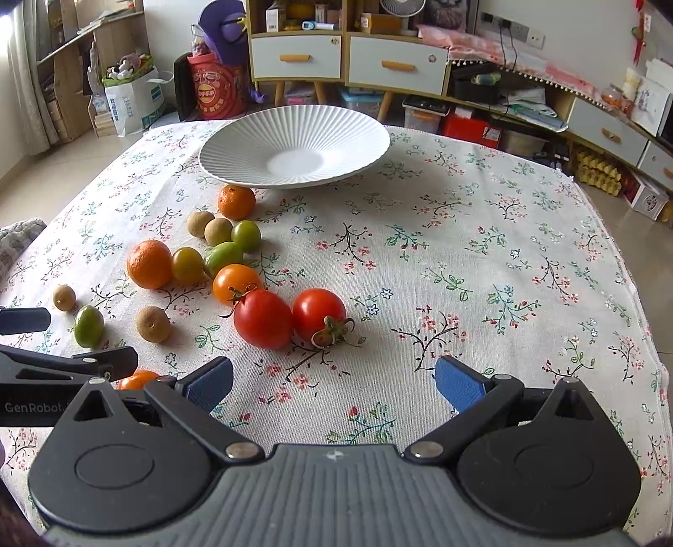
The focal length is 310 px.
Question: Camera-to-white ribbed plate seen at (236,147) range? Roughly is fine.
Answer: 0.34 m

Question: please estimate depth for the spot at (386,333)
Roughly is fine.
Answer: 0.22 m

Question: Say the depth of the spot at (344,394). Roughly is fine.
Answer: 0.19 m

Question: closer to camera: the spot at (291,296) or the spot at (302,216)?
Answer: the spot at (291,296)

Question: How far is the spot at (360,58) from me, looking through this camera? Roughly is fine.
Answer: 0.93 m

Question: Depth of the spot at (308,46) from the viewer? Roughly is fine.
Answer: 0.92 m

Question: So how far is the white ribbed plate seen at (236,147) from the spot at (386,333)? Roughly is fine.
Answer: 0.28 m

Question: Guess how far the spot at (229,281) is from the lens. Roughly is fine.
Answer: 0.21 m

